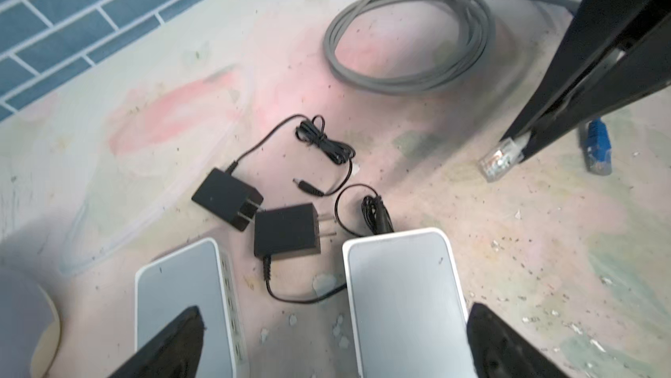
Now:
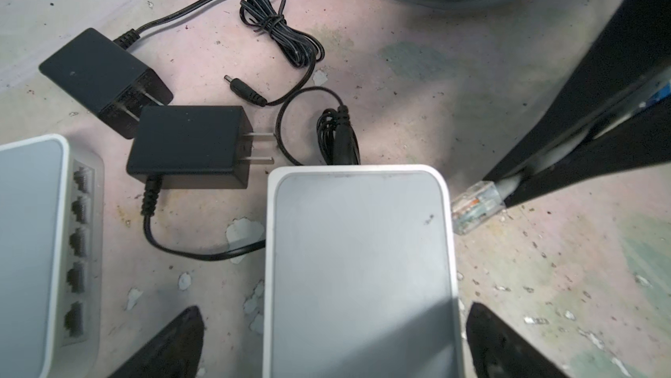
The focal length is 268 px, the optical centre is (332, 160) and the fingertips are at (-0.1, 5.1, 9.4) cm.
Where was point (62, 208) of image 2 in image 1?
[222, 283]
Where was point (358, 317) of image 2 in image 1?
[407, 328]
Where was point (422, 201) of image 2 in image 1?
[435, 250]
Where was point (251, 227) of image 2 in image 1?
[328, 279]
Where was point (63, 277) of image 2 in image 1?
[231, 324]
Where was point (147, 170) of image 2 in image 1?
[265, 252]
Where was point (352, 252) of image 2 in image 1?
[395, 287]
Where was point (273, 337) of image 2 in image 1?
[360, 348]
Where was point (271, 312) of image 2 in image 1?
[357, 333]
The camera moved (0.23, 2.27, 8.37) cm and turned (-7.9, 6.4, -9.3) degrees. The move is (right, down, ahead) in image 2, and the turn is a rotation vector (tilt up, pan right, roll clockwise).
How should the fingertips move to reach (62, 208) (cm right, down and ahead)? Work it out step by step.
In image 1: (222, 283)
Lens distortion: small
Without the rotation = (222, 283) rotated by (7.9, -6.4, 9.3) degrees = (176, 225)
Disparity in x = 176 − 62 = 114 px
Pixels from centre = 176 − 332 = -156 px
Depth = (focal length × move right − pixels from centre × move ahead) / disparity = (268 × 0.23 − (-156) × 8.37) / 114 = (61.64 − (-1305.72)) / 114 = 1367.36 / 114 = 12.0 cm
Right of the camera ≈ -12.1 cm
Down from the camera ≈ 1.9 cm
From the fingertips = (right, down, depth) − fingertips = (-12.1, 1.9, 12.0) − (-0.1, 5.1, 9.4) = (-12.0, -3.2, 2.6) cm
If I closed now, would that point be between the fingertips? no
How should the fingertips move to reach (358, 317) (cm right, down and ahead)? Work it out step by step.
In image 1: (407, 328)
Lens distortion: small, but non-square pixels can throw off triangulation
Depth by eye ≈ 9.3 cm
Right of the camera ≈ 0.9 cm
Down from the camera ≈ 5.1 cm
From the fingertips = (right, down, depth) − fingertips = (0.9, 5.1, 9.3) − (-0.1, 5.1, 9.4) = (1.0, 0.0, -0.1) cm
If I closed now, would that point be between the fingertips? yes
